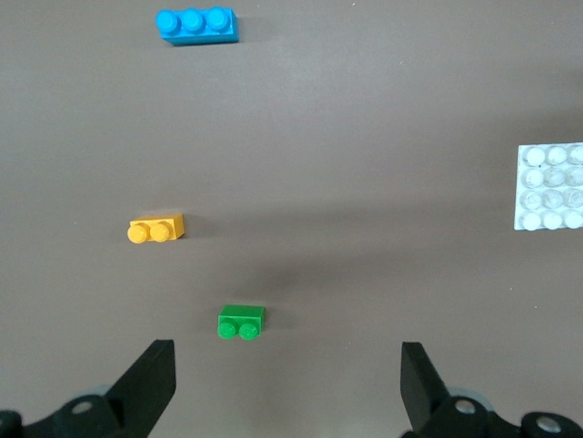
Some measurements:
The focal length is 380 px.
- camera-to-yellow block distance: 0.526 m
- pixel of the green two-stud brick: (x=240, y=322)
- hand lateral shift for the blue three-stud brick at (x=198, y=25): left: 0.136 m
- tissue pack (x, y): no tissue pack visible
